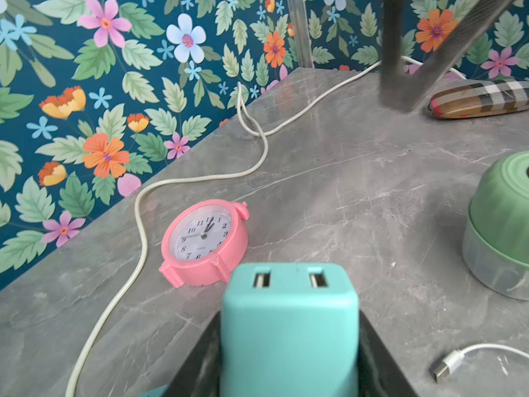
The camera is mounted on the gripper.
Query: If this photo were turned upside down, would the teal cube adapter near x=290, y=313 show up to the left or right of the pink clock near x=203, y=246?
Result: left
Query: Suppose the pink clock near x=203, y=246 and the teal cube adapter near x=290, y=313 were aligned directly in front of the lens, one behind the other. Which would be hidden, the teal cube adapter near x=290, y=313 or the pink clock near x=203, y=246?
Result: the pink clock
